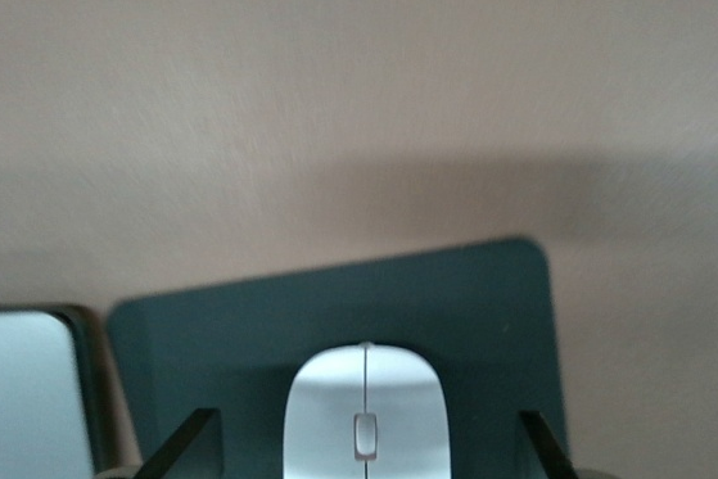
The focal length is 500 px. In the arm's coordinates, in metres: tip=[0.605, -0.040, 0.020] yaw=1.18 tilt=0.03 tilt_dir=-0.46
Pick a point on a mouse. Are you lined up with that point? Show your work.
Mouse: at (366, 444)
Going straight down, the gripper lands at: (368, 436)
Error right in the image ≈ -0.001 m
Error up in the image ≈ -0.003 m
Image right, in the arm's axes = (cos(yaw), sin(yaw)) = (cos(1.18), sin(1.18)) = (0.381, 0.925)
Image up, in the arm's axes = (-sin(yaw), cos(yaw)) = (-0.925, 0.381)
Move = error right * image right + error up * image up = -0.001 * (0.381, 0.925) + (-0.003) * (-0.925, 0.381) = (0.002, -0.002) m
Target = tip + move = (0.605, -0.040) + (0.002, -0.002) = (0.607, -0.042) m
Length of the move = sqrt(0.002^2 + (-0.002)^2) = 0.003 m
Lined up (within 0.02 m)? 0.003 < 0.02, so yes
